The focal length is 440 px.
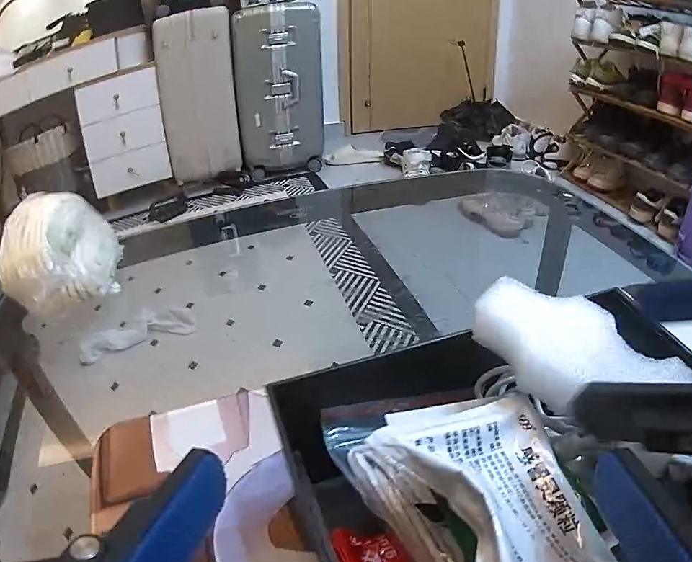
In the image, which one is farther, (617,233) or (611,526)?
(617,233)

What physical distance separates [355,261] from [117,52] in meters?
1.607

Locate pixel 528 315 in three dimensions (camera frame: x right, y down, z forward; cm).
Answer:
(6.5, 1.2, 15.0)

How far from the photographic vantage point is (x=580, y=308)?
0.149 metres

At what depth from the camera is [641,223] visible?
53.82 inches

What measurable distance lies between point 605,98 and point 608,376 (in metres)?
1.706

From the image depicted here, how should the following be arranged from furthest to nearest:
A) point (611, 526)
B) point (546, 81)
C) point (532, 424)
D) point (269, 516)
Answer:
point (546, 81)
point (269, 516)
point (532, 424)
point (611, 526)

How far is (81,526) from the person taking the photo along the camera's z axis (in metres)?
0.179

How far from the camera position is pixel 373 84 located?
2.223 metres

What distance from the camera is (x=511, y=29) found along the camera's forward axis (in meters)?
2.130

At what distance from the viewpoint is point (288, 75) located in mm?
1608

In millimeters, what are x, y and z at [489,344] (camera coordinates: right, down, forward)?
(53, 23, 156)

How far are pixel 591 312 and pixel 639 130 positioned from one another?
67.34 inches

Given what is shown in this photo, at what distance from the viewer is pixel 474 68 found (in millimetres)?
2287

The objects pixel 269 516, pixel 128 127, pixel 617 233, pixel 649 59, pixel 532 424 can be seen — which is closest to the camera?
pixel 532 424

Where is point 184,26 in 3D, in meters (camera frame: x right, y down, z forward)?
(-0.637, -0.963, 1.398)

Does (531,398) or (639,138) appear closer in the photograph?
(531,398)

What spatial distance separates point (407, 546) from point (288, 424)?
6.5 cm

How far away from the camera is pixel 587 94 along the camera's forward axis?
146.1 cm

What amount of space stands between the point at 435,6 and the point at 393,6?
0.241 metres

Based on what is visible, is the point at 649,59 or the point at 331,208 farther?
the point at 649,59

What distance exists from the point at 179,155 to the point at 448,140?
1156mm

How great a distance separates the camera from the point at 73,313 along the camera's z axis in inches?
13.39
